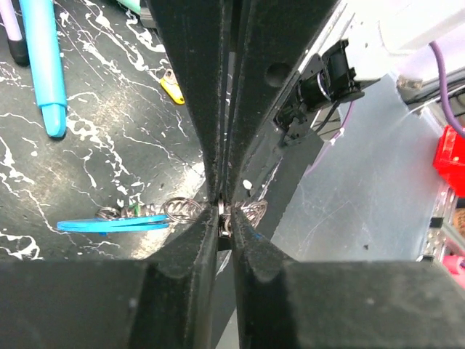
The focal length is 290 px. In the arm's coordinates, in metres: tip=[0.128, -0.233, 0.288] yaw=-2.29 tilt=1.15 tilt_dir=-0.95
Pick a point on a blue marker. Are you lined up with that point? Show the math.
Blue marker: at (38, 11)
Going straight down, the gripper lands at: (223, 211)
Offset right in the image ≈ -0.137 m
Offset up in the image ≈ 0.249 m
Image right, in the arm's axes = (cos(yaw), sin(yaw)) = (cos(-2.29), sin(-2.29)) = (-0.659, -0.752)
Image up, in the arm's axes = (-sin(yaw), cos(yaw)) = (0.752, -0.659)
Move = offset right * image right + offset up * image up = -0.137 * (-0.659, -0.752) + 0.249 * (0.752, -0.659) = (0.278, -0.061) m
Goal = tip + move = (0.128, -0.233) + (0.278, -0.061) = (0.406, -0.294) m
Length of the move = sqrt(0.278^2 + (-0.061)^2) = 0.285 m
Lined up (within 0.02 m)? 0.285 >= 0.02, so no
